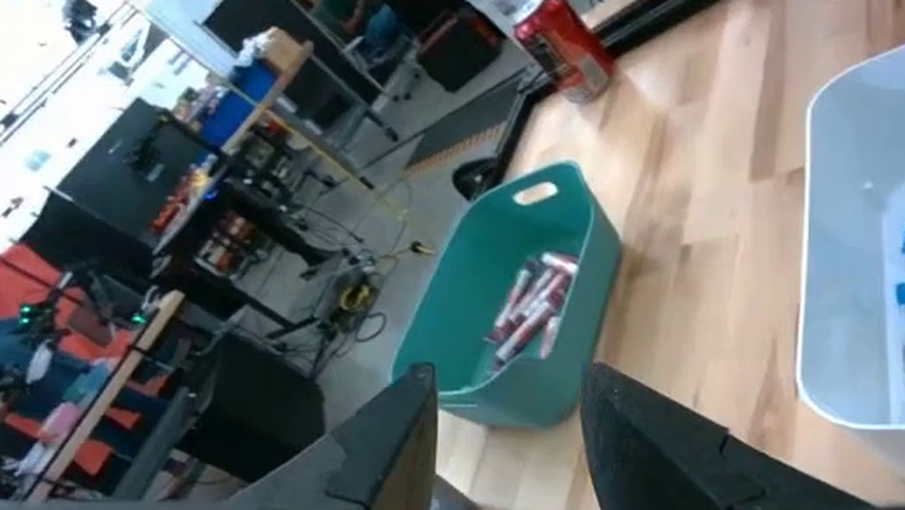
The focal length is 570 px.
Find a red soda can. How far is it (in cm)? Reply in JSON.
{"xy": [564, 46], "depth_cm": 61.0}
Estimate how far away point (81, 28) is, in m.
4.093
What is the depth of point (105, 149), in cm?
290.7
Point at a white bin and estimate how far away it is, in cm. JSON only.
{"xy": [895, 132], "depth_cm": 28.8}
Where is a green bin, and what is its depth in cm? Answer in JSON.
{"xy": [520, 396], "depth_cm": 36.9}
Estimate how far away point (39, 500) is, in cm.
227.5
